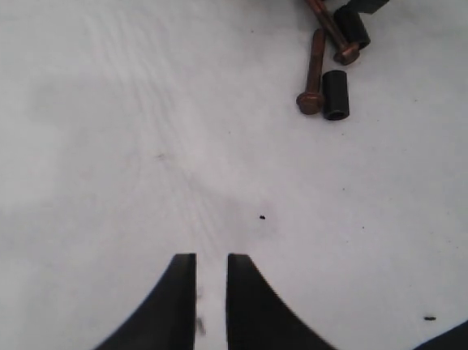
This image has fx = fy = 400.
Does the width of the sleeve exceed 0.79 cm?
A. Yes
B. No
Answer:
A. Yes
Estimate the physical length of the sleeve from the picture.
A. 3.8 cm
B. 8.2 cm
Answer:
A. 3.8 cm
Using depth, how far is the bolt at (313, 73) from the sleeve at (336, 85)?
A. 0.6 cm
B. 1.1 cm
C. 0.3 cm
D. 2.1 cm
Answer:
D. 2.1 cm
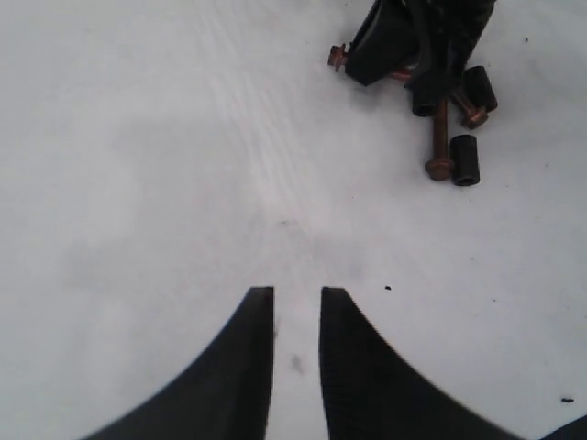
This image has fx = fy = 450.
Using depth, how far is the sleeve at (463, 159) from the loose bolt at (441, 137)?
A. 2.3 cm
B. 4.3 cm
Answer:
A. 2.3 cm
